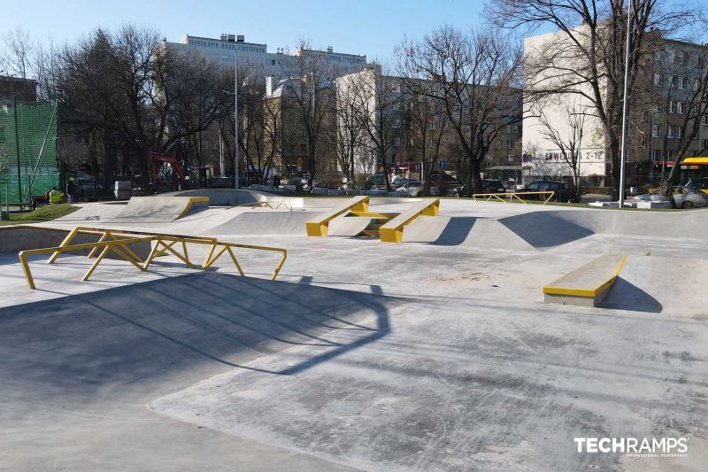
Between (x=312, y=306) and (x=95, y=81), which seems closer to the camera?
(x=312, y=306)

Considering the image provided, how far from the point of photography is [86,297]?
7.92 meters

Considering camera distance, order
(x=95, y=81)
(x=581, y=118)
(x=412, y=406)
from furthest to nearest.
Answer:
(x=581, y=118) > (x=95, y=81) > (x=412, y=406)

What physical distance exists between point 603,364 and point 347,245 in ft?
35.7

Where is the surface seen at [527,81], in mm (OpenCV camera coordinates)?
(9312, -8288, 31891)

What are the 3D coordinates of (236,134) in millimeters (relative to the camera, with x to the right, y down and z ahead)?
(-8114, -7042, 41000)

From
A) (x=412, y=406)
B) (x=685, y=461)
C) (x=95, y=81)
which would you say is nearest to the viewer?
(x=685, y=461)

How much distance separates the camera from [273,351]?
25.3ft

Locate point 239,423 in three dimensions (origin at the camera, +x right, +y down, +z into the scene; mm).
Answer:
(-1015, 1662, 5250)

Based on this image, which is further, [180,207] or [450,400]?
[180,207]

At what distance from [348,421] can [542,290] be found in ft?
23.0

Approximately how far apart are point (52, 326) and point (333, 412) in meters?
3.85

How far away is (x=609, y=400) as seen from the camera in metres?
5.68

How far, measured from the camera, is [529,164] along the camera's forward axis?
62.9m

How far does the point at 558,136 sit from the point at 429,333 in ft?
164

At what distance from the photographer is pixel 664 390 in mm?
6000

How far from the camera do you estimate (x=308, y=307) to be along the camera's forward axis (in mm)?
9430

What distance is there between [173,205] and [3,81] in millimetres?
26327

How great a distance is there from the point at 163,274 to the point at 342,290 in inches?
120

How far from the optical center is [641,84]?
31.0 metres

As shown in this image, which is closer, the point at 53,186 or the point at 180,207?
the point at 180,207

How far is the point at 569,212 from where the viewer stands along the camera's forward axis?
68.5 feet

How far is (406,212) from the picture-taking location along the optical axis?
62.8 feet
